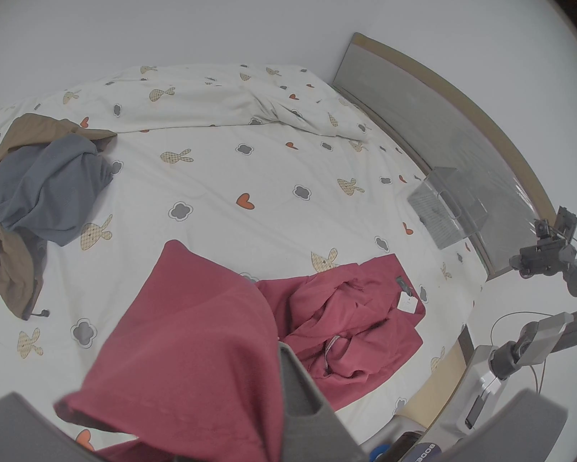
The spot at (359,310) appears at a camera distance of 25.1 cm.
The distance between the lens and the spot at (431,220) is 53.4 cm.
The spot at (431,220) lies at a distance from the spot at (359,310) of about 48.4 cm.
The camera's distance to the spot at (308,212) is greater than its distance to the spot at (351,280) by 14.4 cm.
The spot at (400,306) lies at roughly 34.4 cm from the camera.
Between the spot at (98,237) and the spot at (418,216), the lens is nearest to the spot at (98,237).
